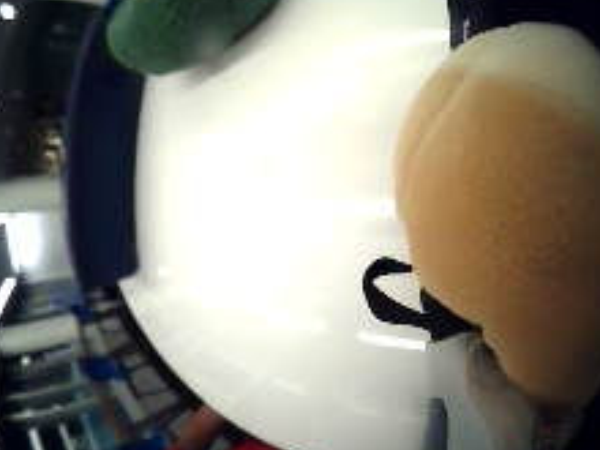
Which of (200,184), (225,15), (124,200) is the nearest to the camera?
(225,15)

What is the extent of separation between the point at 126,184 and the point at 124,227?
0.209ft

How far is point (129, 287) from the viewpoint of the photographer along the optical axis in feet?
1.00

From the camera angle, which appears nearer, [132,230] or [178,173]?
[178,173]

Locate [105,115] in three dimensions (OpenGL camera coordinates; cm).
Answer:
(-22.9, 12.7, -15.8)

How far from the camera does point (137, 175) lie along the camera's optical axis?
0.720ft

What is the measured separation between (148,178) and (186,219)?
95 mm

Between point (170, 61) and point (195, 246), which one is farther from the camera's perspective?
point (195, 246)

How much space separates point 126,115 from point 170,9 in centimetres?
20.1

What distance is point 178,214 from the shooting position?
180 mm

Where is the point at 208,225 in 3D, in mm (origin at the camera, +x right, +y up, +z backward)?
(-72, -2, -160)

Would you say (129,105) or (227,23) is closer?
(227,23)

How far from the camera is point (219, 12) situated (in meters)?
0.08

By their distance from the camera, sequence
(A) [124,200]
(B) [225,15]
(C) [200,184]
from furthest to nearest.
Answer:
(A) [124,200] > (C) [200,184] > (B) [225,15]

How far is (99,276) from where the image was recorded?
0.20 meters

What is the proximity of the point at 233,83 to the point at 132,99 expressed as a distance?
189 millimetres

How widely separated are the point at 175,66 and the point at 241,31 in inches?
2.18

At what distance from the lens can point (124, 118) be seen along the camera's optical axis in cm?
18.3

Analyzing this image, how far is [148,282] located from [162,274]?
0.200ft

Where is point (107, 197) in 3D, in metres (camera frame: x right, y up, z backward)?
(-0.242, 0.026, -0.195)

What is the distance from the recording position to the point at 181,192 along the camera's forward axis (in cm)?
17.4

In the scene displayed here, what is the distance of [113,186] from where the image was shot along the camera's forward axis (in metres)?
0.20

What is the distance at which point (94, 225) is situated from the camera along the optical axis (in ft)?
0.60
